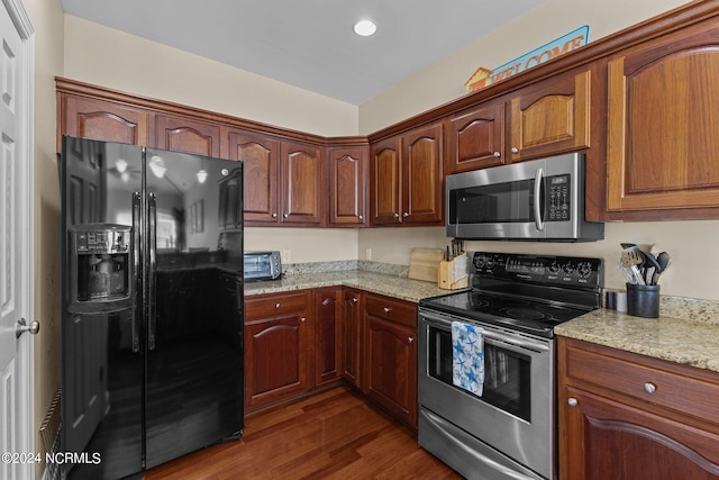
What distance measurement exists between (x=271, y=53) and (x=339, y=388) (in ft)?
9.10

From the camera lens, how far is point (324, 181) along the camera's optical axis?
9.59ft

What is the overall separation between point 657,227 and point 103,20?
358 centimetres

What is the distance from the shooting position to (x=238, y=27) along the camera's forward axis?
225 cm

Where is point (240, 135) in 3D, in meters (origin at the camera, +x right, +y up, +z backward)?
(-0.92, 0.81, -2.51)

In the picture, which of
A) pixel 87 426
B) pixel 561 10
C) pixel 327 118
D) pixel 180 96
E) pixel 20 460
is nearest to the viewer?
pixel 20 460

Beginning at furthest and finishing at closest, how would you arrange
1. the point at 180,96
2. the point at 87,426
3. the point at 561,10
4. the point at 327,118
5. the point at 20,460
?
the point at 327,118 → the point at 180,96 → the point at 561,10 → the point at 87,426 → the point at 20,460

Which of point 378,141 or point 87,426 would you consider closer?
point 87,426

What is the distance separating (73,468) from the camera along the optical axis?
1557mm

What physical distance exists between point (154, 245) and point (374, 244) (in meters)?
2.02

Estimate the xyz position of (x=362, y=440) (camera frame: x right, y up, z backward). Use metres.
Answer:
(0.02, -1.27, -2.05)

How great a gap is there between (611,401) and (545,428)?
0.98 ft

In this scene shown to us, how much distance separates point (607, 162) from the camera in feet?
4.88

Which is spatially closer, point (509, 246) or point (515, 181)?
point (515, 181)

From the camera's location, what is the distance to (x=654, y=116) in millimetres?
1352

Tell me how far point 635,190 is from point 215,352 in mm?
2292

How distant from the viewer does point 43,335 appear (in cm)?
160

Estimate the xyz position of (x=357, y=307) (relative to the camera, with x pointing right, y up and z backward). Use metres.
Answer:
(-0.01, -0.52, -2.52)

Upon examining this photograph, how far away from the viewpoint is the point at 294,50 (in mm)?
2504

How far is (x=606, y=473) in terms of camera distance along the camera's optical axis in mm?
1271

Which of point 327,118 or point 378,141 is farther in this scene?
point 327,118

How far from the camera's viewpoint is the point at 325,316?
8.49 feet

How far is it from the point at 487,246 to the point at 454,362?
3.09 ft
